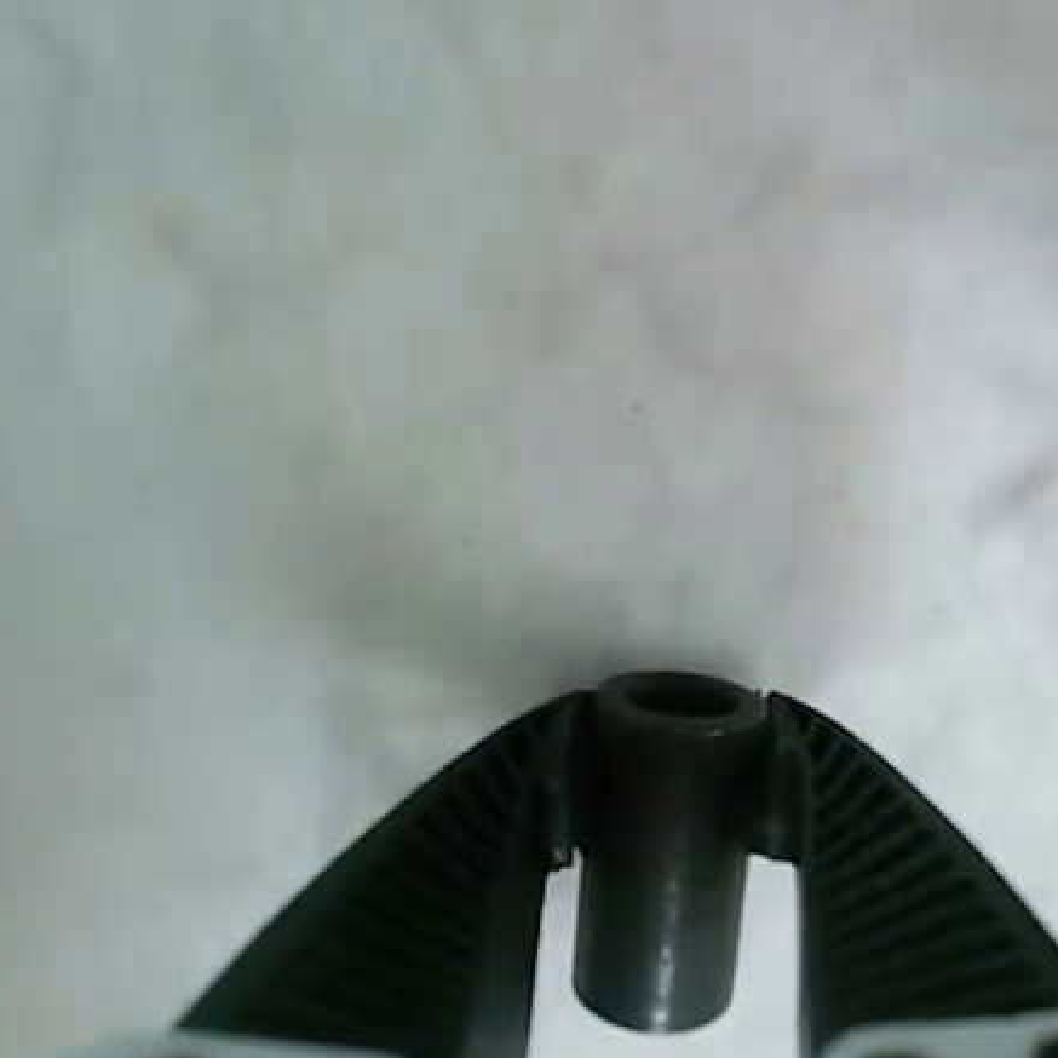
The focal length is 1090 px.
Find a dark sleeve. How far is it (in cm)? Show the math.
Pixel: (669, 853)
Opposite edges: (686, 674), (686, 1032)
Span in pixels = 1032 − 674 = 358 px
Actual span ≈ 4.0 cm
Distance = focal length × actual span ÷ span in pixels = 1090 × 4.0 ÷ 358 = 12.2 cm
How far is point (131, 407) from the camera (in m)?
0.116
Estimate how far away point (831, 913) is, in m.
0.094
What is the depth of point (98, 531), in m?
0.120
